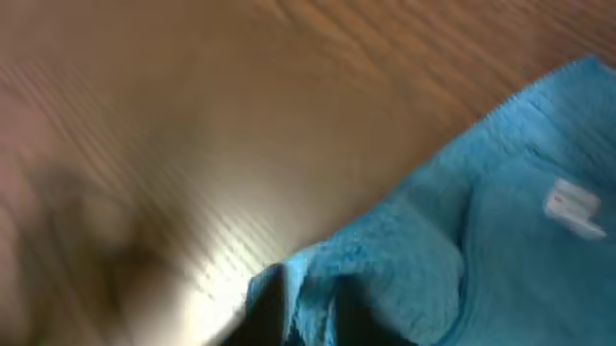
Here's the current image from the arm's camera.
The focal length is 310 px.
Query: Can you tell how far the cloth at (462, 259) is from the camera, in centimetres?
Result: The distance between the lens and the cloth at (462, 259) is 17.5 centimetres.
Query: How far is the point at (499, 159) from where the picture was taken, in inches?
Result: Seen from the camera, the point at (499, 159) lies at a depth of 7.1 inches.
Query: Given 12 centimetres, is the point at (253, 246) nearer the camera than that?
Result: No.
